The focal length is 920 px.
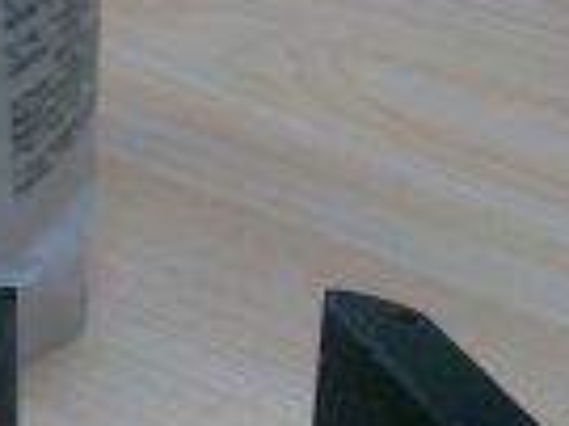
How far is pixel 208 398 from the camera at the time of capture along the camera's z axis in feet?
0.596

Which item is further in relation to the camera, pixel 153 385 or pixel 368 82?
pixel 368 82

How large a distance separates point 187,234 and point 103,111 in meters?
0.047

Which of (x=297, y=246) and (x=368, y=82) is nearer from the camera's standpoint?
(x=297, y=246)

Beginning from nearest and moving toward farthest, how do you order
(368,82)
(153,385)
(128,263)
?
1. (153,385)
2. (128,263)
3. (368,82)

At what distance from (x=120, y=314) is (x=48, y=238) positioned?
1.59 inches

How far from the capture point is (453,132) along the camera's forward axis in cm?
25.7

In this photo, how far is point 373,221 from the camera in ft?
0.747

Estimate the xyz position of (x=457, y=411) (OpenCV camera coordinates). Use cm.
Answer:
(1.4, 1.7, 8.0)

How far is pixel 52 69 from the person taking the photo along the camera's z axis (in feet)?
0.437

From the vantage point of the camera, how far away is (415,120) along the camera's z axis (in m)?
0.258

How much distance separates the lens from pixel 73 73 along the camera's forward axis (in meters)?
0.140

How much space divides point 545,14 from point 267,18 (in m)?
0.088

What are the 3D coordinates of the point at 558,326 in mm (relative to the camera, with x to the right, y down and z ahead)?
(58, 26, 215)

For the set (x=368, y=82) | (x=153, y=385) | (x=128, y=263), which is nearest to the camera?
(x=153, y=385)

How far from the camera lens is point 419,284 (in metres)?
0.216

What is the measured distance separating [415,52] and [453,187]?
0.184 feet

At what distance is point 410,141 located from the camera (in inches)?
9.93

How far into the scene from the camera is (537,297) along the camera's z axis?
220 mm

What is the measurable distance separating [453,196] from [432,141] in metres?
0.020

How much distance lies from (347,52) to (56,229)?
0.454 ft

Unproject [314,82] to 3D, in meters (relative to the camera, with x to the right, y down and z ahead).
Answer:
(0.007, -0.035, 0.263)
